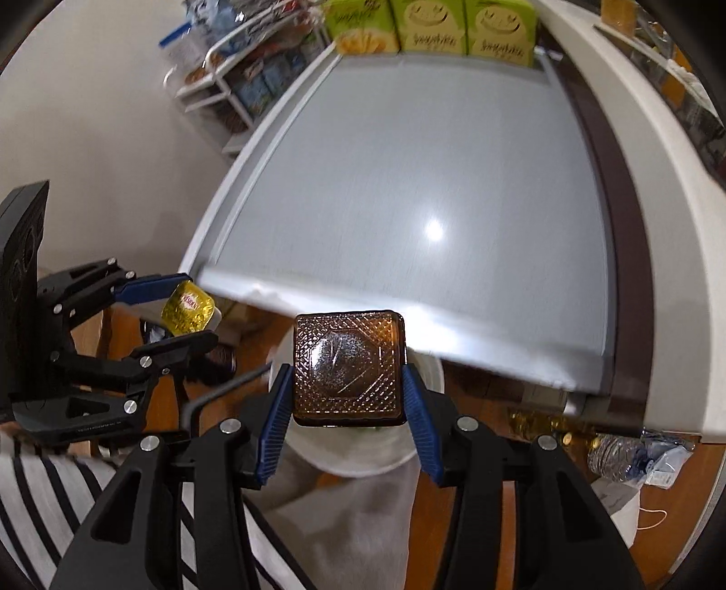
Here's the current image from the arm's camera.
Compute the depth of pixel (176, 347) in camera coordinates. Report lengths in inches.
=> 5.3 in
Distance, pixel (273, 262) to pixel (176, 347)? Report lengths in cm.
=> 11.8 cm
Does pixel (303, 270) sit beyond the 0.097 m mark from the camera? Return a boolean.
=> True
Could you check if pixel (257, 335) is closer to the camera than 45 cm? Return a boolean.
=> False
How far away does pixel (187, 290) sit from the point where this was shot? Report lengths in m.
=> 0.167 m
